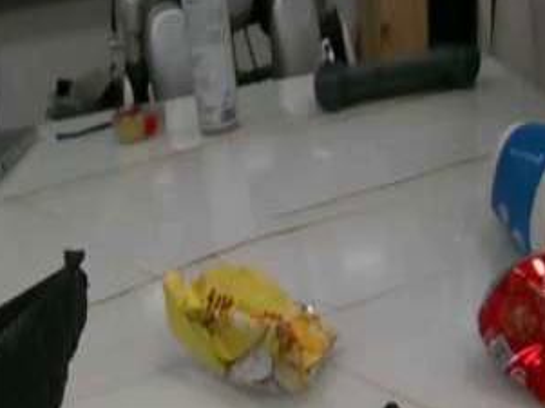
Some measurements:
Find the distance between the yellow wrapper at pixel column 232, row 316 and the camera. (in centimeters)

Approximately 32.4cm.

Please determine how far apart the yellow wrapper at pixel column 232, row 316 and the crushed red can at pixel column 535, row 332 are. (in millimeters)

Looks like 157mm.

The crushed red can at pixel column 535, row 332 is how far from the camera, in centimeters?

Around 29.3cm.

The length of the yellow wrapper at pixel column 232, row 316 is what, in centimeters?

It's 10.1cm long.

